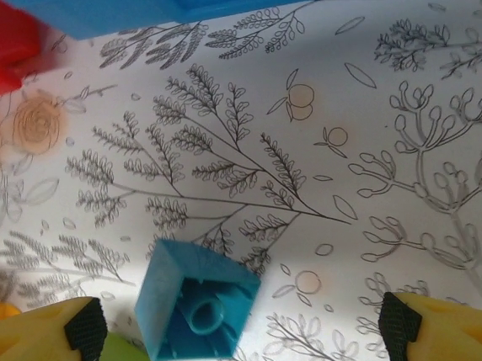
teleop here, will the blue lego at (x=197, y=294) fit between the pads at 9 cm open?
yes

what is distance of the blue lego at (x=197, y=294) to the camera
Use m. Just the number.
0.110

